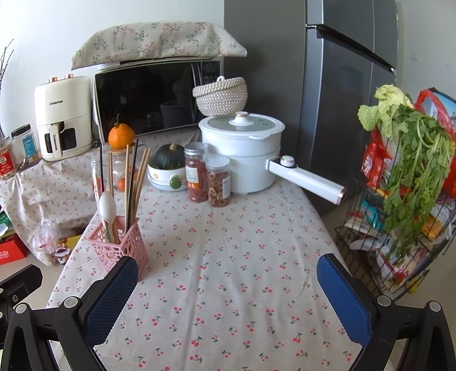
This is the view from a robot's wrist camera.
(1) Tell me if the long handle is wider than 18 millimetres. Yes or no?
Solution: yes
(2) How far would I have to move to get from the white pot @ (242, 151) to the long handle @ (306, 178) in a straight line? In mm, please.
Solution: 165
(3) Find the depth of the long handle. In mm, please.
Solution: 465
